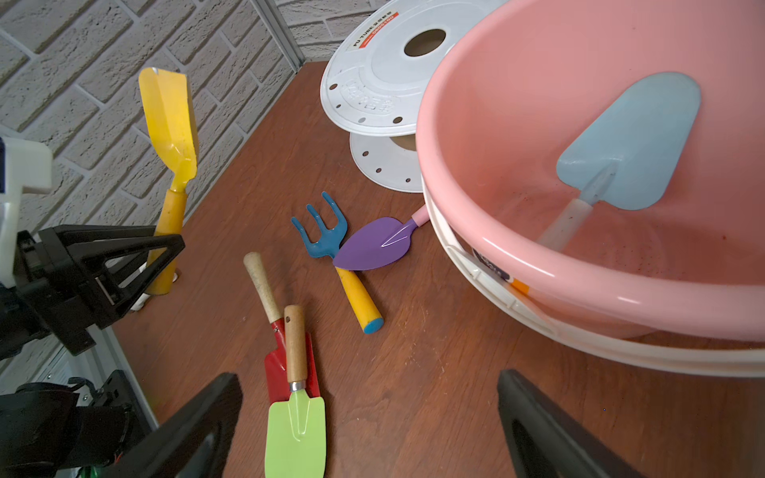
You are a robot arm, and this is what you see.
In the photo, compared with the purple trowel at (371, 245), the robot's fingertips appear lower.
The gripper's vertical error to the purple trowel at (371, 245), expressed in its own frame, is 3.2 in down.
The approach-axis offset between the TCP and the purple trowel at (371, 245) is 9.7 in.
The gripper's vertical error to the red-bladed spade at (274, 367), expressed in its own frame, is 7.6 in down.
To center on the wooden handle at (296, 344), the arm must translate left.
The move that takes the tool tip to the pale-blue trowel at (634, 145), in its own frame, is 7.9 in to the right, 2.1 in up and 5.9 in forward.
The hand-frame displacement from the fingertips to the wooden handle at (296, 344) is 3.5 in to the left, 6.3 in down and 6.5 in forward.
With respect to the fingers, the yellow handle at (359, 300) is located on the left.
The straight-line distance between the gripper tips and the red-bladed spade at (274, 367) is 10.9 in.
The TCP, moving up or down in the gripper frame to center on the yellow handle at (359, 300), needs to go 4.4 in down.
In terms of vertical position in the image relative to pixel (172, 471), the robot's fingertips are further up.
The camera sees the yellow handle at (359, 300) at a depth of 12.2 in.
